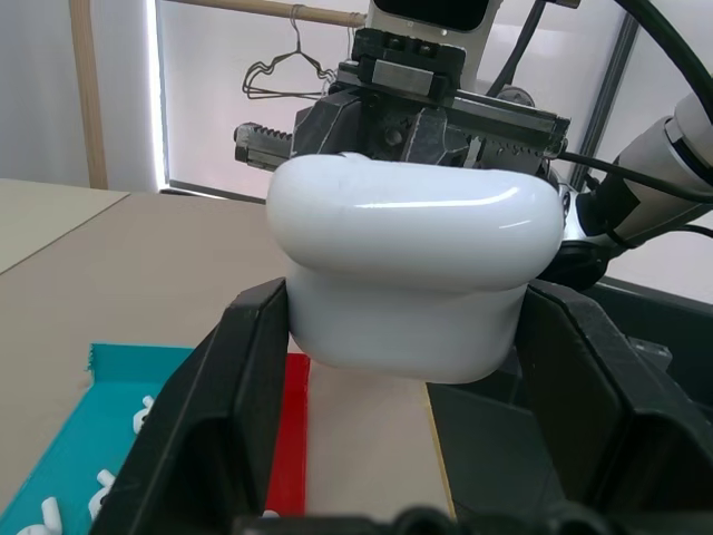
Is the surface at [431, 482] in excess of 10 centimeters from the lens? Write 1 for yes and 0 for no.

1

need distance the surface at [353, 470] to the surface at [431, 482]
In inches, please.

1.8 inches

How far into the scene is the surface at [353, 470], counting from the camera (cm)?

25.0 centimeters

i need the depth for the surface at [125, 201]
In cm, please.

61.9 centimeters

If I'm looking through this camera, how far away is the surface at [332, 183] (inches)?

3.0 inches

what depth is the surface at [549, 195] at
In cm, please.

7.7 centimeters

